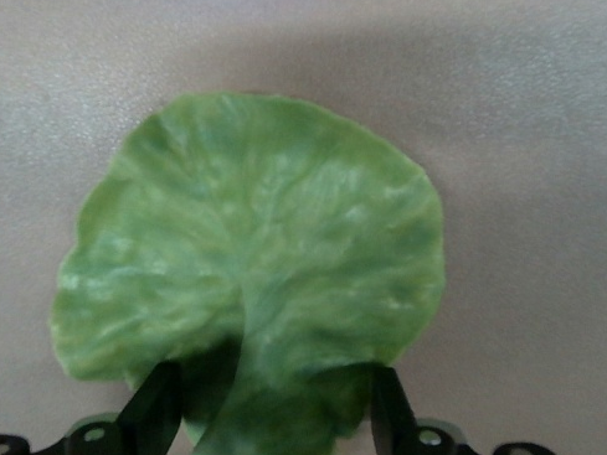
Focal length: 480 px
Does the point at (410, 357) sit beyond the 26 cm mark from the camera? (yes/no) No.
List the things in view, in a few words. Green lettuce leaf, black gripper fingers, greyish-beige surface
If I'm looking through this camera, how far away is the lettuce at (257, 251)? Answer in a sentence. The lettuce at (257, 251) sits 13.4 cm from the camera.
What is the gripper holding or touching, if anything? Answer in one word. Lettuce
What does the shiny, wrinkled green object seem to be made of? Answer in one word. Plastic
